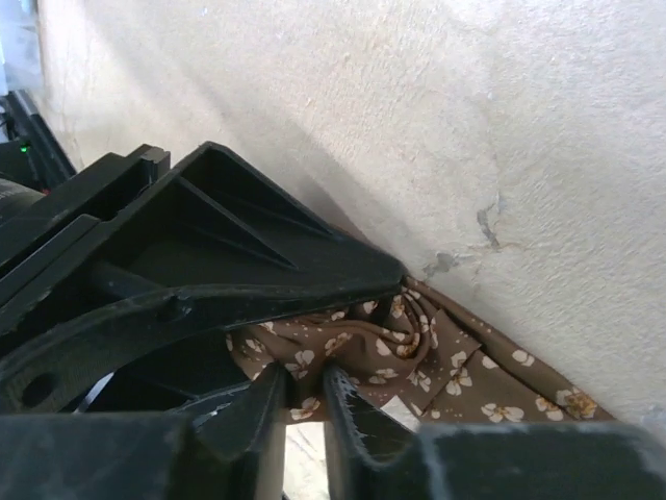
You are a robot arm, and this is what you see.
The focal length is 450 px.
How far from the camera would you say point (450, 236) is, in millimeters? approximately 144 millimeters
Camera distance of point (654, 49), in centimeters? approximately 9.4 centimeters
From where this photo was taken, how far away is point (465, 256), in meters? approximately 0.142 meters
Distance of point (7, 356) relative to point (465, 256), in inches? approximately 4.8 inches
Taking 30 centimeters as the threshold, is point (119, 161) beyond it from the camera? no
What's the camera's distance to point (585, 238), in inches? approximately 4.5 inches
